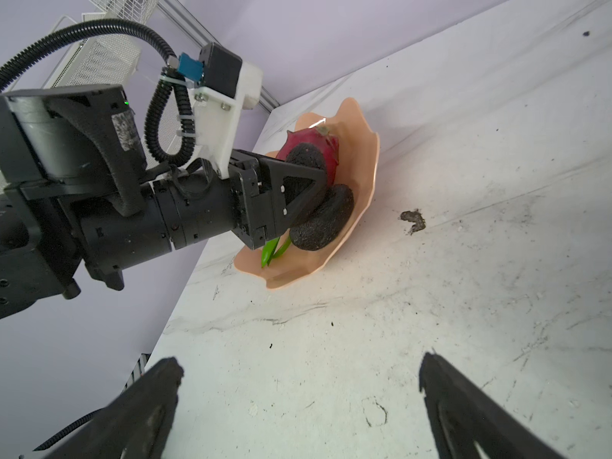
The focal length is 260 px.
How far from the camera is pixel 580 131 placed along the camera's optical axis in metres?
0.209

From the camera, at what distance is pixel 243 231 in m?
0.215

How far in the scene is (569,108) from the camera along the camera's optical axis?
22.2 centimetres

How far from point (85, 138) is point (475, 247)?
28.8 centimetres

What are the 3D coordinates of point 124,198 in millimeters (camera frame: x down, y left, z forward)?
(-18, 116, 159)

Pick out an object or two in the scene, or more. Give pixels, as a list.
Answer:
- black ribbed cable (53, 35)

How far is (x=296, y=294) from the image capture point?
34.9cm

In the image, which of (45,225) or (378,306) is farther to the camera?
(378,306)

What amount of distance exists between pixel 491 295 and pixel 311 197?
0.165 m

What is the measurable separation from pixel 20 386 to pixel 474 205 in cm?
83.9

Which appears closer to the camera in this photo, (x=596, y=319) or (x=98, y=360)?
(x=596, y=319)

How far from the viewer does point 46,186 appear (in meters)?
0.138

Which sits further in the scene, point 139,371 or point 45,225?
point 139,371

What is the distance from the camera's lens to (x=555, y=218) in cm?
19.7

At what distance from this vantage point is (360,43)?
48.5 cm

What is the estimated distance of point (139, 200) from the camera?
0.552ft

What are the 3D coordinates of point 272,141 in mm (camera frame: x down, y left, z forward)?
(-208, 85, 647)

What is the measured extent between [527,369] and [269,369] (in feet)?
0.832
